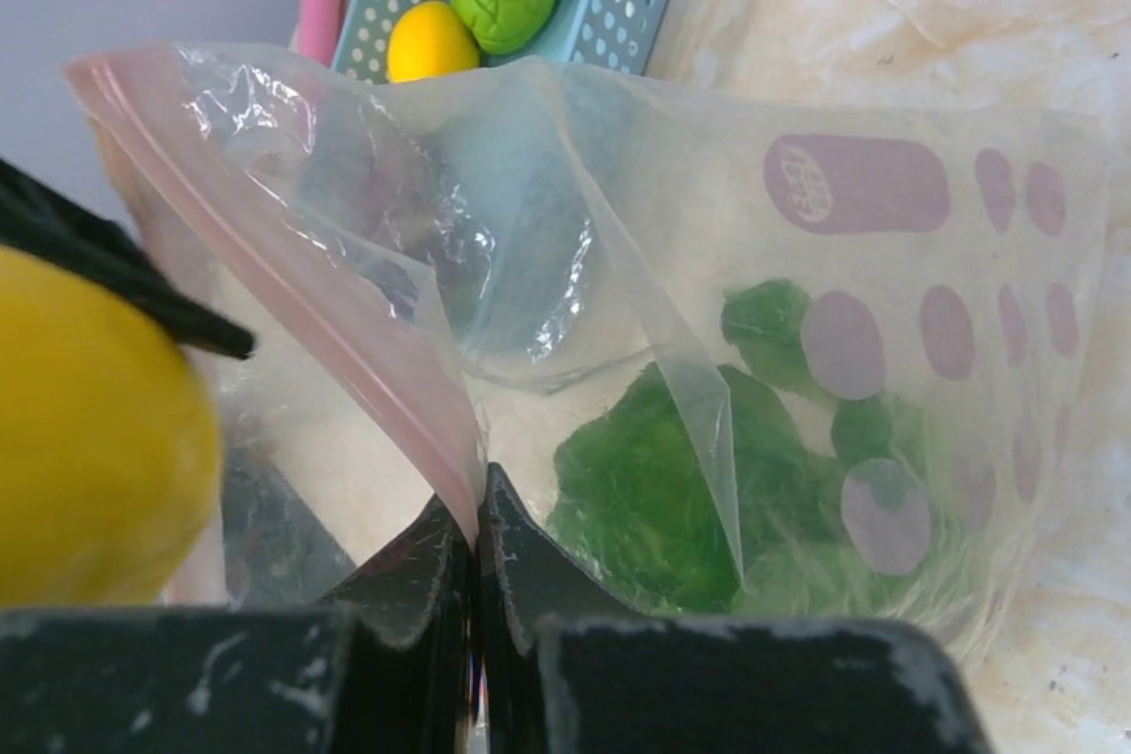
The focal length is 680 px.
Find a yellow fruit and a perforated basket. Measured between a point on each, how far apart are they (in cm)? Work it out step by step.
Yellow fruit: at (432, 46), depth ≈ 45.7 cm
Perforated basket: at (599, 32), depth ≈ 36.6 cm
Gap in the image plane ≈ 10.5 cm
Depth gap = 45.7 - 36.6 = 9.1 cm
Total distance = sqrt(gap in the image plane^2 + depth gap^2) = sqrt(10.5^2 + 9.1^2) = 13.9 cm
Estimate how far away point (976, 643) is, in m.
0.28
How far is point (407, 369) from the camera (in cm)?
12.4
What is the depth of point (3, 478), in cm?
8.9
